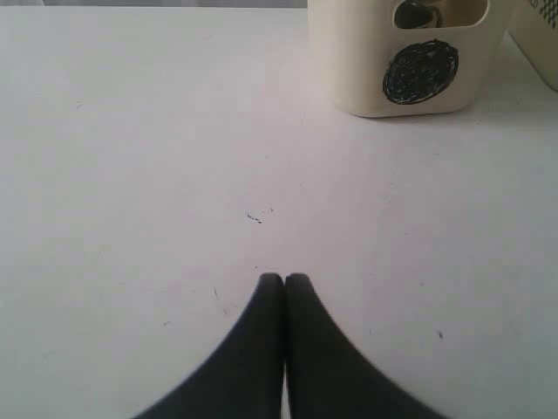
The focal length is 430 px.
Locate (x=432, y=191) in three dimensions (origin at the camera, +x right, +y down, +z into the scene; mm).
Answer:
(120, 1, 336)

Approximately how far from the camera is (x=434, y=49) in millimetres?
350

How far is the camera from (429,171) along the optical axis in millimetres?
354

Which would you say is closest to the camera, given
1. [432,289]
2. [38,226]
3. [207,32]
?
[432,289]

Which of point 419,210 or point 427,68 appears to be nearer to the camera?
point 419,210

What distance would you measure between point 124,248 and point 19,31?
0.450 metres

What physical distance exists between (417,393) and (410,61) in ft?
0.827

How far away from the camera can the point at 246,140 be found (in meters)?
0.388

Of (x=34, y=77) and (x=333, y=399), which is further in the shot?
(x=34, y=77)

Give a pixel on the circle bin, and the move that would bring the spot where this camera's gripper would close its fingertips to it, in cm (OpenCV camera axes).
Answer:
[410, 62], offset (10.8, -13.7, 23.6)

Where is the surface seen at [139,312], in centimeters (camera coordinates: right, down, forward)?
(-8.1, 7.2, 25.4)

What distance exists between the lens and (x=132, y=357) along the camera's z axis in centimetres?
23.3

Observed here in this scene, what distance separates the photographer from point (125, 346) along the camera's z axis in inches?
9.37

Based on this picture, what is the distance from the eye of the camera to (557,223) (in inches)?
12.18

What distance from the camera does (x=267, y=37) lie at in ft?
1.804

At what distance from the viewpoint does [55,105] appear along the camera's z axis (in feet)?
1.435

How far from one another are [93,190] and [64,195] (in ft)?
0.071

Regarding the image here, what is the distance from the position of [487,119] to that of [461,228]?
15.5 centimetres
